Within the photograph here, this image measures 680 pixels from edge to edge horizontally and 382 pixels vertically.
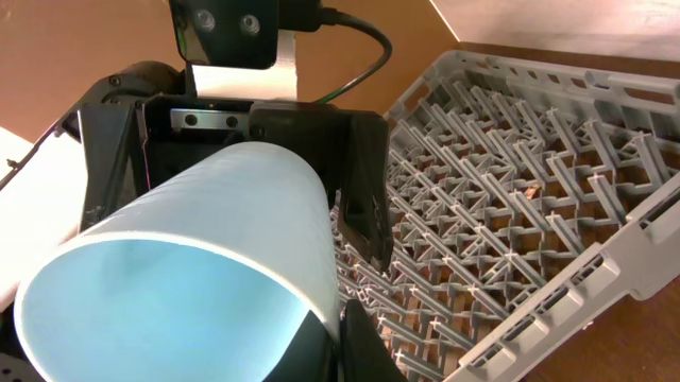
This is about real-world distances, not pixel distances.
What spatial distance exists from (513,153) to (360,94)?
44.6 cm

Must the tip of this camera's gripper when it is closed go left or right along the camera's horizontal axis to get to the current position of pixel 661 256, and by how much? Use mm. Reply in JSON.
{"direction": "right", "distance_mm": 285}

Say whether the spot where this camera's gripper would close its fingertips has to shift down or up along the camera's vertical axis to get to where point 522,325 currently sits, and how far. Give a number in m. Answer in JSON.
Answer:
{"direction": "down", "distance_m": 0.089}

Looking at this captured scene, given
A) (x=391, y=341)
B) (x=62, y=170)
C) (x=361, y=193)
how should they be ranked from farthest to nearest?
1. (x=391, y=341)
2. (x=62, y=170)
3. (x=361, y=193)

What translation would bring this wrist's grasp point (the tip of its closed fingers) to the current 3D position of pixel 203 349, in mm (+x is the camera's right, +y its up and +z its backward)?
(-44, -18, -18)

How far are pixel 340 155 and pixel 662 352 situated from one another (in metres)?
0.340

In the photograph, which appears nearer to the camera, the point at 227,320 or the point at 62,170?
the point at 227,320

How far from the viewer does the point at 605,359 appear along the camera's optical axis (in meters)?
0.319

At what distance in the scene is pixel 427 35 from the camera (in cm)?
84.3

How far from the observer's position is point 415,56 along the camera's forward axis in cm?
85.3

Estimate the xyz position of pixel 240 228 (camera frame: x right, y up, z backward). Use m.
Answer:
(-0.022, -0.009, -0.079)

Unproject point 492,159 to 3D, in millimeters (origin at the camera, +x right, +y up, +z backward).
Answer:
(246, 48, -544)

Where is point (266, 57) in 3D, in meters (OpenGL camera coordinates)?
(-0.034, 0.063, -0.165)

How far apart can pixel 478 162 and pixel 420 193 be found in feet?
0.362

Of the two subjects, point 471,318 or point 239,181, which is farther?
point 471,318

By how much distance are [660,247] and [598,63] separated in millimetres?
352

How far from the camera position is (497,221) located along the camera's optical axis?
48.5cm

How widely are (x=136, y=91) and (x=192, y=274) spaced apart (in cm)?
14.5

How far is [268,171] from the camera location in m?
0.123

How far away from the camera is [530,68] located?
47.6 centimetres

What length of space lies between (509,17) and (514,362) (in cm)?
59.2

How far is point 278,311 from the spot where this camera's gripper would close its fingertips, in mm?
39

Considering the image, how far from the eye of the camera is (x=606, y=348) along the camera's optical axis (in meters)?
0.322

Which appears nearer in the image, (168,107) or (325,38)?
(168,107)

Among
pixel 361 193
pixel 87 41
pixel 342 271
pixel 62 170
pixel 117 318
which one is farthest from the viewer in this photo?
pixel 87 41

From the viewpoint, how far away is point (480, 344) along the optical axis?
1.010 ft

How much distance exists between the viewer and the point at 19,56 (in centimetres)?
67.7
